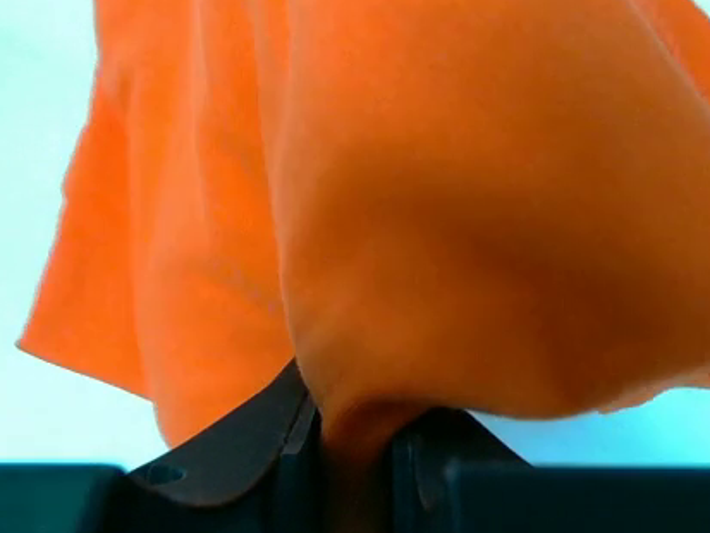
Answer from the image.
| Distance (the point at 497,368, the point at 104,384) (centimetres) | 20.6 |
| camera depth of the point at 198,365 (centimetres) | 19.4 |
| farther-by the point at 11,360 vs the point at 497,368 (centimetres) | 16.9 |
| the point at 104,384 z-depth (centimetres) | 27.1 |
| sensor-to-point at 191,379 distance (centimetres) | 19.6 |
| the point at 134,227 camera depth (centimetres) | 23.2 |
